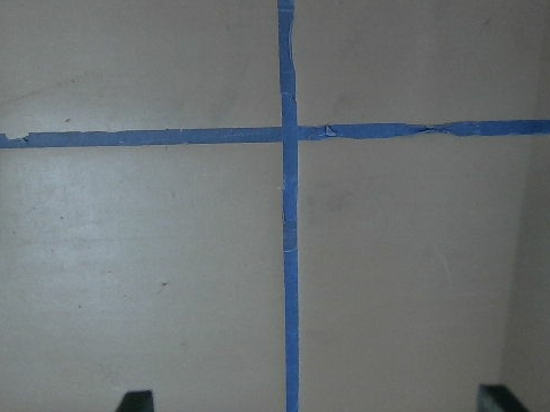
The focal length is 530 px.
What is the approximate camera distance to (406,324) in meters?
0.400

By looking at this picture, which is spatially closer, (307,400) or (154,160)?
(154,160)

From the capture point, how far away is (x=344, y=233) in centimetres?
37.7

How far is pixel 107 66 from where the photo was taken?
1.120 ft

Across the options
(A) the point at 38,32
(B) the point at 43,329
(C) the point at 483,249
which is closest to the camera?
(A) the point at 38,32

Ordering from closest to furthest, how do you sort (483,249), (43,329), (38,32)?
(38,32) < (483,249) < (43,329)

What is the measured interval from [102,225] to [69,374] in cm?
13.3

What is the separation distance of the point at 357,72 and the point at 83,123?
18.3cm

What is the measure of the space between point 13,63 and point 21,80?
0.037 ft

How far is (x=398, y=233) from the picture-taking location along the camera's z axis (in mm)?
376

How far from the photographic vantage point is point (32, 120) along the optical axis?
353mm

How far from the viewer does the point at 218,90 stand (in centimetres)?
34.5

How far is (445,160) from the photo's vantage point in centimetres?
35.9

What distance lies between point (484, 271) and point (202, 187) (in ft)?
0.693

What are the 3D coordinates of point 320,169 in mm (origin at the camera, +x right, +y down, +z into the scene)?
(31, -25, 362)

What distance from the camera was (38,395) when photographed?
0.425 metres

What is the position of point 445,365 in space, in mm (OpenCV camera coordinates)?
(132, 124, 411)

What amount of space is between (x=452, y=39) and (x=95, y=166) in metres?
0.248

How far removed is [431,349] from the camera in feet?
1.334

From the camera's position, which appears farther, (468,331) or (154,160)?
(468,331)

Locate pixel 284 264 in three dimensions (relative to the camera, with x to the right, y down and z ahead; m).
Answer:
(0.007, 0.042, 0.385)

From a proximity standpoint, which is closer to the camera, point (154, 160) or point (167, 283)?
point (154, 160)

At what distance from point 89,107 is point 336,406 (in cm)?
29.3
